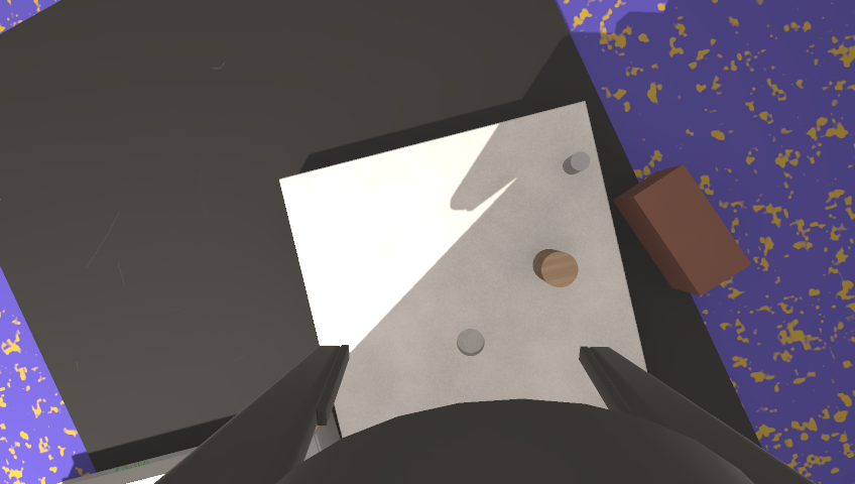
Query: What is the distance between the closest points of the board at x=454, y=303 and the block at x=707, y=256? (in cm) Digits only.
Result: 0.8
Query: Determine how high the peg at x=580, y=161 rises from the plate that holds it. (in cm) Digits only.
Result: 1.3
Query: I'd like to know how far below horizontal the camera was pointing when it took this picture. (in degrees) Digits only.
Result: 85
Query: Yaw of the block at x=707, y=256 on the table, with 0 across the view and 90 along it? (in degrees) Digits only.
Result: 56
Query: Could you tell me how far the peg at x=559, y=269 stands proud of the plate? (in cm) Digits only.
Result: 2.0
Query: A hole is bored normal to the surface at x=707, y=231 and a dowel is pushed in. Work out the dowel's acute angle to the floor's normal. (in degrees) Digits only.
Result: 0
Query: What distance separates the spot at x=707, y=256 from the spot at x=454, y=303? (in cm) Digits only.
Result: 10.5
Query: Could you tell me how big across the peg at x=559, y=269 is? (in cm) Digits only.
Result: 1.4
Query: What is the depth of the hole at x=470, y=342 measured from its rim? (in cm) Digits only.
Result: 0.5
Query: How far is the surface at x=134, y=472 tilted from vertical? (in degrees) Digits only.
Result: 0
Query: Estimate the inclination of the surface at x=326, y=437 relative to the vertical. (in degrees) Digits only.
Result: 0
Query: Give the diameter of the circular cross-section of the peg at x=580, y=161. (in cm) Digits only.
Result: 0.8
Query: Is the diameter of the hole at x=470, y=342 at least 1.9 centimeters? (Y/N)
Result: N.
